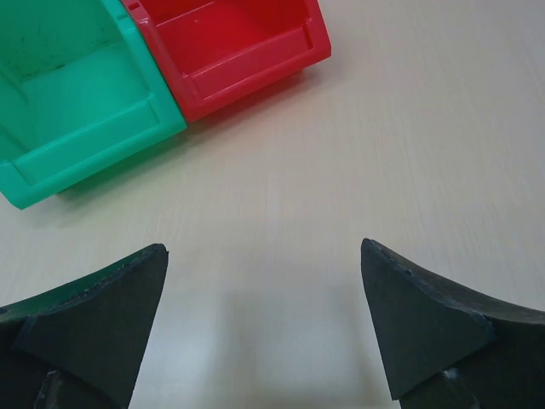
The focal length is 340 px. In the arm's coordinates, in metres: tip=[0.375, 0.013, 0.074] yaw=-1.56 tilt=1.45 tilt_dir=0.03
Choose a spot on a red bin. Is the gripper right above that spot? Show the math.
Red bin: at (218, 50)
Where the gripper would land: (277, 291)
Gap right in the picture ≈ -0.050 m
Gap up in the picture ≈ 0.220 m
Picture right, in the arm's axes = (cos(yaw), sin(yaw)) = (cos(-1.56), sin(-1.56)) = (0.011, -1.000)
Picture up, in the arm's axes = (-sin(yaw), cos(yaw)) = (1.000, 0.011)
Move = gap right · picture right + gap up · picture up = -0.050 · (0.011, -1.000) + 0.220 · (1.000, 0.011) = (0.219, 0.052) m
Goal = tip + move = (0.375, 0.013) + (0.219, 0.052) = (0.594, 0.065) m
Length of the move = √(0.219² + 0.052²) = 0.225 m
Lined up (within 0.02 m)? 0.225 ≥ 0.02, so no
